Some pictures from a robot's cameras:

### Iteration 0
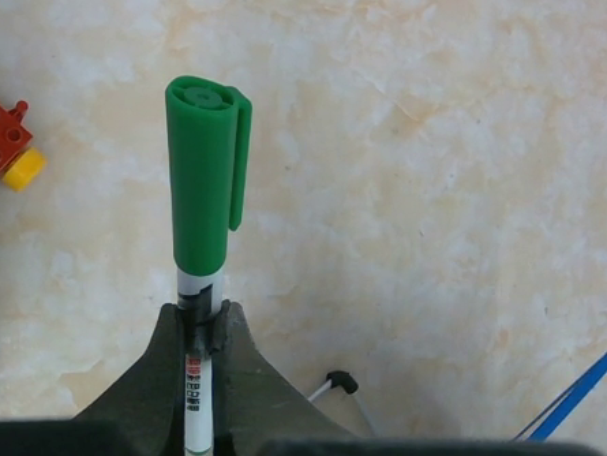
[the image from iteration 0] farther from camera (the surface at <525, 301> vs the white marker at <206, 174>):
surface at <525, 301>

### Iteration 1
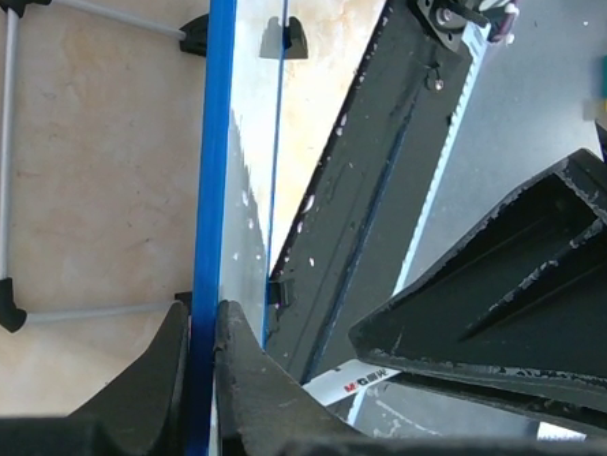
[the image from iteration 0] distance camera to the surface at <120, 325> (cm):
36.6

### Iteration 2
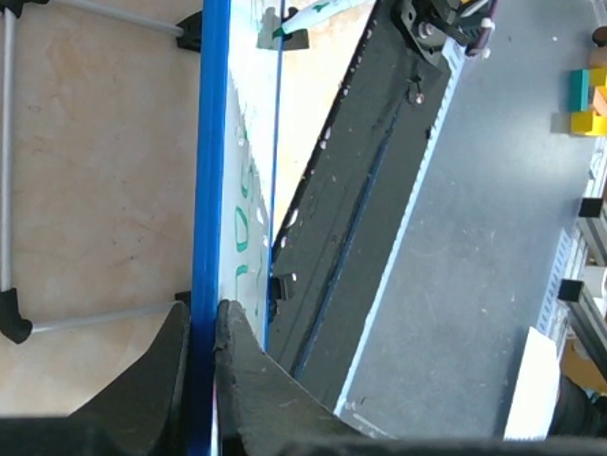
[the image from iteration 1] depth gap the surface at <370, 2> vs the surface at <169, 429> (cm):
37.2

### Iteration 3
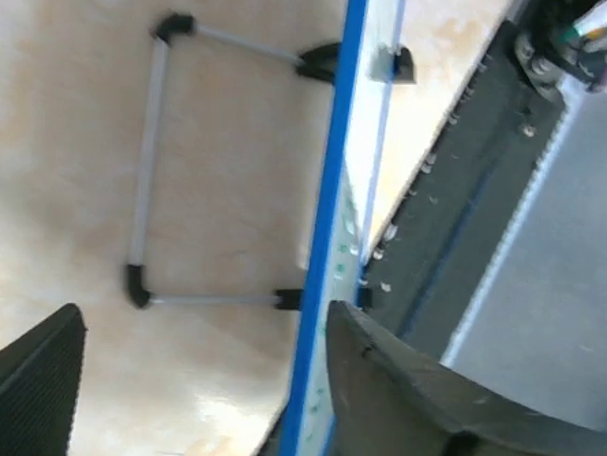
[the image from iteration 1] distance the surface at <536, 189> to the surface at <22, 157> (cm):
20.8
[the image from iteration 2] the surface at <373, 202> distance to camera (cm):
46.6
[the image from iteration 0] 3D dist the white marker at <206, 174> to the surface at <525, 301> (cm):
50.1
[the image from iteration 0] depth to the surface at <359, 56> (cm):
46.3
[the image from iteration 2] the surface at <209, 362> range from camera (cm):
12.6
